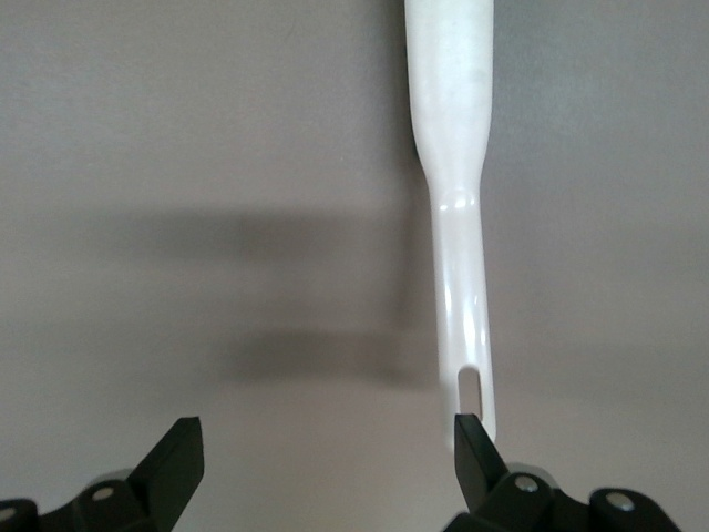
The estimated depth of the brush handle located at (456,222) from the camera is 200 mm.
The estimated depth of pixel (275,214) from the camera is 255 mm.
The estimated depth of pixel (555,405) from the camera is 277 mm.
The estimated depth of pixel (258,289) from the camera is 267 mm.
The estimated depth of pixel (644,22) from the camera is 223 mm.
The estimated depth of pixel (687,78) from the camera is 228 mm.
